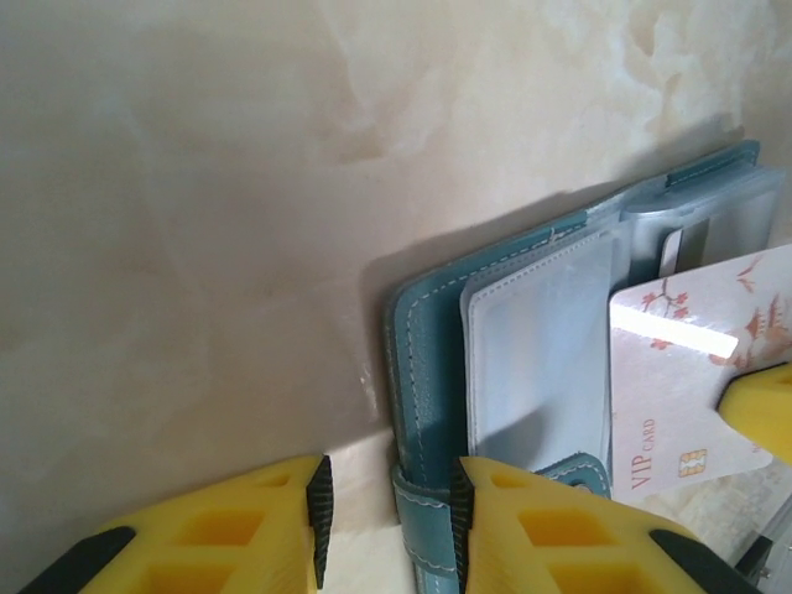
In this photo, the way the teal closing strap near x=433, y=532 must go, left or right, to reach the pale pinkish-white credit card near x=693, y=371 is right.
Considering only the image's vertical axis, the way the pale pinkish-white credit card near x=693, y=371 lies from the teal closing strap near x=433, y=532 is up.
